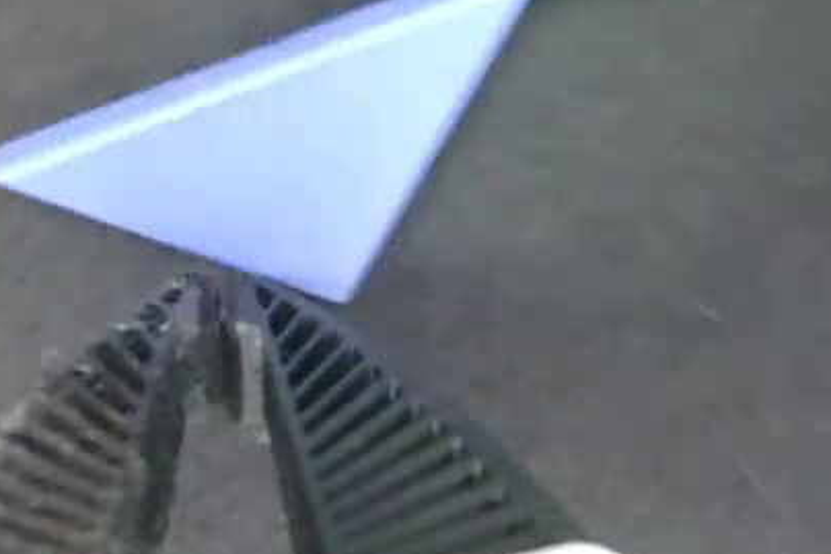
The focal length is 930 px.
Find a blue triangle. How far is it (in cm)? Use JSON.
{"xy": [266, 169], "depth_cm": 11.4}
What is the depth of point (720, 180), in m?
0.127
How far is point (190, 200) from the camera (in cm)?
11.5
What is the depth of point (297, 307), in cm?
11.4
